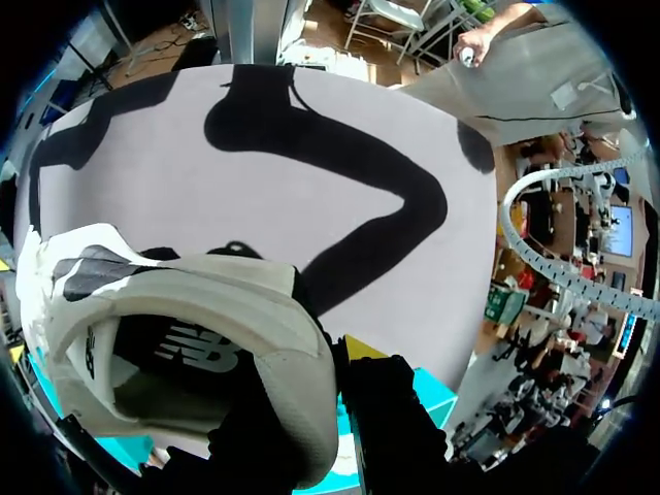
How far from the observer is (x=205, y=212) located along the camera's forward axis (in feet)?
1.00

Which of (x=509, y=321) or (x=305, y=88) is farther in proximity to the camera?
(x=509, y=321)

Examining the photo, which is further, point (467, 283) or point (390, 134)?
point (467, 283)

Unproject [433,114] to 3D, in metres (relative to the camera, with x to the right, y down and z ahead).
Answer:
(0.250, -0.327, 0.400)

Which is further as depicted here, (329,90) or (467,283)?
(467,283)

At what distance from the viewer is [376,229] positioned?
38.7 cm

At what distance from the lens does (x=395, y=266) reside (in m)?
0.41

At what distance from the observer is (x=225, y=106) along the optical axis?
288mm

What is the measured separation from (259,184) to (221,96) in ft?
0.64

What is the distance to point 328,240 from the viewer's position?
366mm

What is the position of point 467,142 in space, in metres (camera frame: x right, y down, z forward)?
(0.368, -0.290, 0.437)

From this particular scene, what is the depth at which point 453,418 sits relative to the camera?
1791 mm

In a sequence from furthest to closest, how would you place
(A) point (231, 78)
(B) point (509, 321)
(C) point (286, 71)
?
(B) point (509, 321) → (C) point (286, 71) → (A) point (231, 78)

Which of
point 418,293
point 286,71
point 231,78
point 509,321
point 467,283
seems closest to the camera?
point 231,78

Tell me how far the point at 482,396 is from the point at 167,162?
3.62 m

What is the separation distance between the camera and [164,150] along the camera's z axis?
26.8 centimetres

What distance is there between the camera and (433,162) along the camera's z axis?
40.9cm

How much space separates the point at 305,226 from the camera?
352mm

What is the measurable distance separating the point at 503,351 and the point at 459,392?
2.916ft

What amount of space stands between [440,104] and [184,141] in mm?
770

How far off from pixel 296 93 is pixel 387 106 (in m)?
0.19

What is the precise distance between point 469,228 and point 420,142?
242 millimetres

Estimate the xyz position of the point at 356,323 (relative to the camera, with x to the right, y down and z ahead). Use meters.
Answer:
(0.053, 0.134, 0.397)
